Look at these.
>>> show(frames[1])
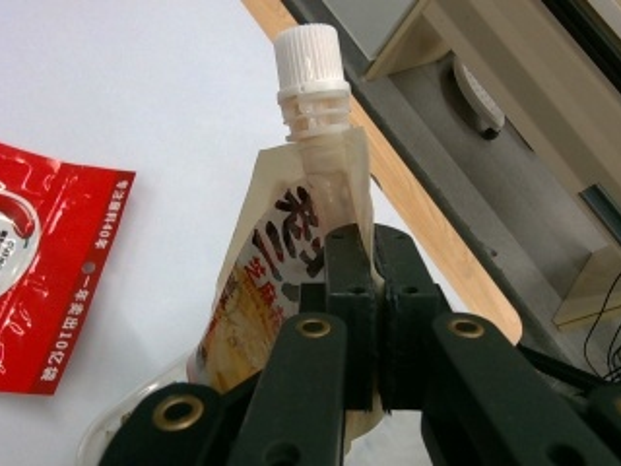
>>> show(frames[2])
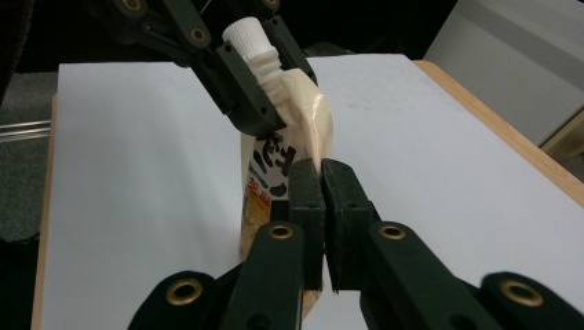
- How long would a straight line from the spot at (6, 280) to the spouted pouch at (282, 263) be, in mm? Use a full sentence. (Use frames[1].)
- The Euclidean distance from the spot at (6, 280) to the spouted pouch at (282, 263) measures 214 mm.
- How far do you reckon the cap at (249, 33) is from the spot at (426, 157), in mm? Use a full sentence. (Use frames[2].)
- A string stretched from the cap at (249, 33) to the spot at (426, 157) would measure 283 mm.
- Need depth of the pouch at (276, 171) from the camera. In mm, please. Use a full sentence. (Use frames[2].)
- The pouch at (276, 171) appears at a camera distance of 131 mm.
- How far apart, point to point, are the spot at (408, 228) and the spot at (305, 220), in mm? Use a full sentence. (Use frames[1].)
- The vector from the spot at (408, 228) to the spot at (305, 220) has a length of 374 mm.
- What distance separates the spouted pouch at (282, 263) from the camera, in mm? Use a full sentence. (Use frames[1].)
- Measured from the camera, the spouted pouch at (282, 263) is 137 mm away.
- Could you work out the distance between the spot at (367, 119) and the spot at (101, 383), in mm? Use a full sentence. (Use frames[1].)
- The distance of the spot at (367, 119) from the spot at (101, 383) is about 411 mm.
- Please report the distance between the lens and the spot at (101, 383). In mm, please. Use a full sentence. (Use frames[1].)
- The depth of the spot at (101, 383) is 262 mm.
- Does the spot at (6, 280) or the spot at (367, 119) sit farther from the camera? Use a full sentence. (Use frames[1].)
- Comparing the spot at (6, 280) with the spot at (367, 119), the object at greater depth is the spot at (367, 119).
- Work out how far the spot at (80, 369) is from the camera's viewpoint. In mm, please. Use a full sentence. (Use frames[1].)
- The camera sees the spot at (80, 369) at a depth of 260 mm.
